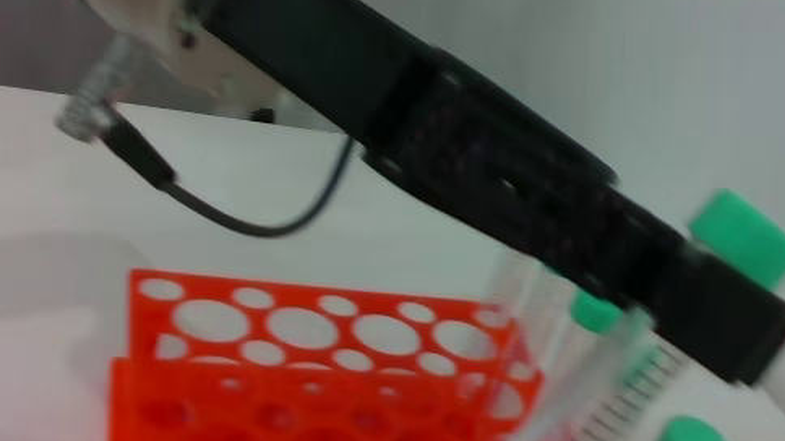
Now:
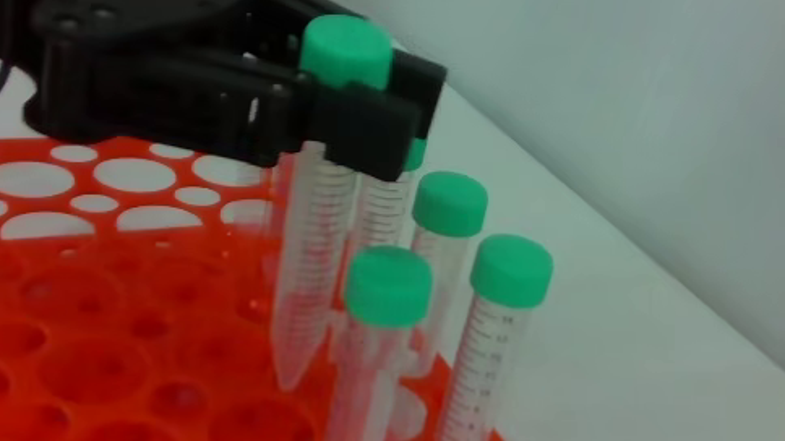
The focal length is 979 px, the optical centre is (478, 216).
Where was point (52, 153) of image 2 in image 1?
[319, 302]
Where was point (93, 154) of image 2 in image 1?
[351, 307]
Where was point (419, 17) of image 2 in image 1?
[629, 183]
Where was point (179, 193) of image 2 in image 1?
[421, 359]
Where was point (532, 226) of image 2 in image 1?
[720, 423]
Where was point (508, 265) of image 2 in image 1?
out of view
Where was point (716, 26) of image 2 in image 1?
out of view
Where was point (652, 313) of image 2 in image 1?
out of view
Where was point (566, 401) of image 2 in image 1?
out of view
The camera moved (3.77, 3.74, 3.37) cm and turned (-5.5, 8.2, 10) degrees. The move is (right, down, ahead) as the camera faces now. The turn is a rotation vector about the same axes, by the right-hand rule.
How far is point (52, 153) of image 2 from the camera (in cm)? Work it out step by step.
Same point in image 1: (319, 302)
Lens distortion: small
Corrected for the turn = (319, 302) rotated by (5.5, -8.2, -10) degrees = (182, 249)
Parallax in x = 182 - 52 = 130 px
Pixels from centre = 182 - 478 = -296 px
Depth = (focal length × move right - pixels from centre × move ahead) / parallax = (979 × 3.77 - (-296) × 3.37) / 130 = (3690.83 - (-997.52)) / 130 = 4688.35 / 130 = 36.1 cm
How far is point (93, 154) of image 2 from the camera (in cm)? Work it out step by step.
Same point in image 1: (351, 307)
Lens distortion: small
Corrected for the turn = (351, 307) rotated by (5.5, -8.2, -10) degrees = (217, 248)
Parallax in x = 217 - 93 = 124 px
Pixels from centre = 217 - 478 = -261 px
Depth = (focal length × move right - pixels from centre × move ahead) / parallax = (979 × 3.77 - (-261) × 3.37) / 124 = (3690.83 - (-879.57)) / 124 = 4570.4 / 124 = 36.9 cm
